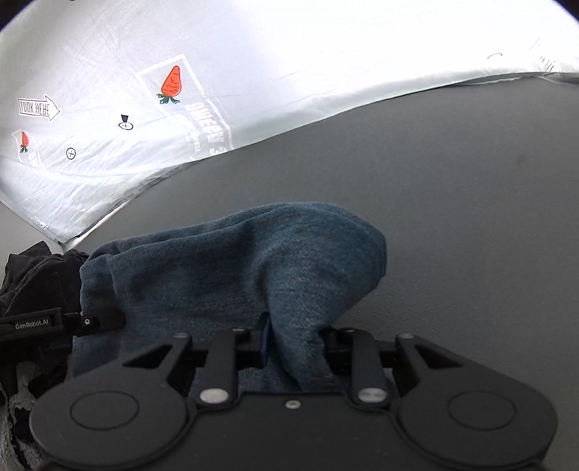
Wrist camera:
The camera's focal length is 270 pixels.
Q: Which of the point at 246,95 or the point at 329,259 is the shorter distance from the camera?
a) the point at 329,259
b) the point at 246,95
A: a) the point at 329,259
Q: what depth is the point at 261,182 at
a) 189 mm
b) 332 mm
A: b) 332 mm
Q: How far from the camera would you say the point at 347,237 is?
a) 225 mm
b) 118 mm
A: b) 118 mm
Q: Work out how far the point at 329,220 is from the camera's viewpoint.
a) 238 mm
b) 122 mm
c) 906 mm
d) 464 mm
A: b) 122 mm
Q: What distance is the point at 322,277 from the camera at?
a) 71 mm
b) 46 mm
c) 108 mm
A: c) 108 mm
